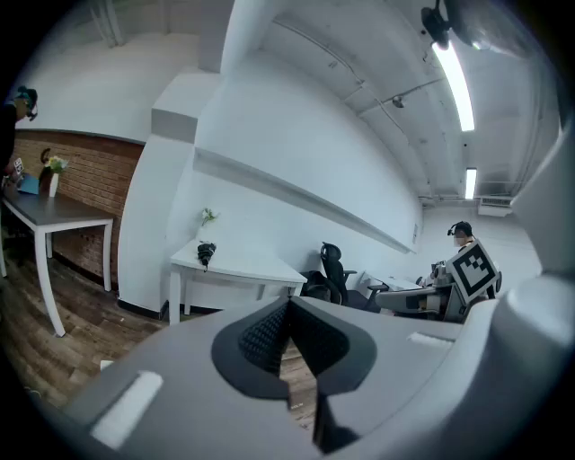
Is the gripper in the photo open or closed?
It is open.
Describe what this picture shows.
A wide-angle view from a gripper shows a white-walled room with tables, an office chair, a brick-patterned wall section and people wearing gear on their heads.
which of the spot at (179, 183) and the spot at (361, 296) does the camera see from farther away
It's the spot at (361, 296).
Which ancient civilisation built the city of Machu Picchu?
The Inca civilisation built Machu Picchu.
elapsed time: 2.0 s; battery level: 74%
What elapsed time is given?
2.0 s
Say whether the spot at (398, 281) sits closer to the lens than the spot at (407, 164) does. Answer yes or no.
Yes
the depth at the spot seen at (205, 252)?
Depth: 25.3 inches.
